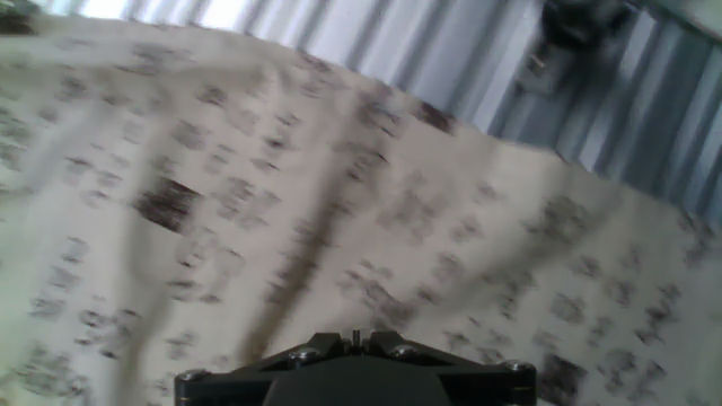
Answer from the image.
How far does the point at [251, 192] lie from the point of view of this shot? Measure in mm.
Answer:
348 mm.
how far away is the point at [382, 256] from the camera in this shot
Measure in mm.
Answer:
345 mm.
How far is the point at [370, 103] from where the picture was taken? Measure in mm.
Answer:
356 mm.
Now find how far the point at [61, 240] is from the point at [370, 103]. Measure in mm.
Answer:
228 mm.
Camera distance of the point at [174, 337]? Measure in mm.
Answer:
337 mm.
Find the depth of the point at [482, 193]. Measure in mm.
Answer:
349 mm.
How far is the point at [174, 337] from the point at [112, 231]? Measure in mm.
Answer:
82 mm.
